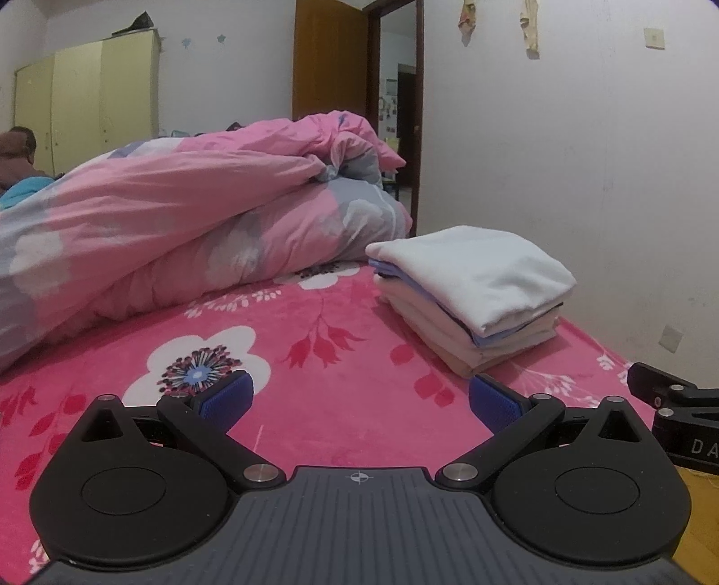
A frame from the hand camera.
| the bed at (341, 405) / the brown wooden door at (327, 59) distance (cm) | 245 |
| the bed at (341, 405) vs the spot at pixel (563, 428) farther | bed at (341, 405) |
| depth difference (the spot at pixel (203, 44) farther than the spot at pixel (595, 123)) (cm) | 78 |
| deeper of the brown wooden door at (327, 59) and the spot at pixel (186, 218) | brown wooden door at (327, 59) |
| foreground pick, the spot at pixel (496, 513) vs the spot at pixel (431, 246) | spot at pixel (496, 513) |
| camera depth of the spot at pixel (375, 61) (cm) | 229 |
